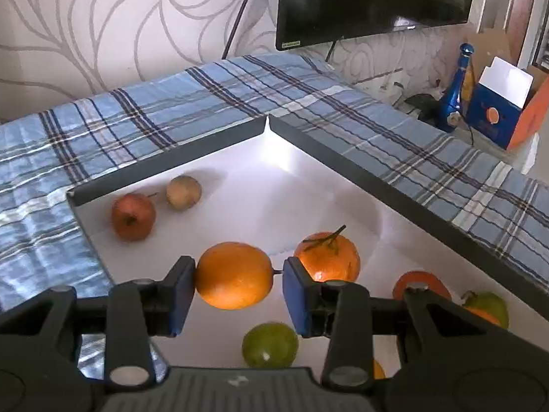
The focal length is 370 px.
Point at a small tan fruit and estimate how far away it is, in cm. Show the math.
Position in the image: (184, 191)
Opposite edges: (167, 200), (199, 184)
Size in pixels = √((199 - 167)² + (200 - 184)²) = 36 px
True size ≈ 2.5 cm
Distance from the camera = focal length · true size / size in pixels = 370 · 2.5 / 36 = 25.7 cm
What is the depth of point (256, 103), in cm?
40.7
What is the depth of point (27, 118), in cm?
33.5
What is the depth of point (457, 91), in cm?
106.5
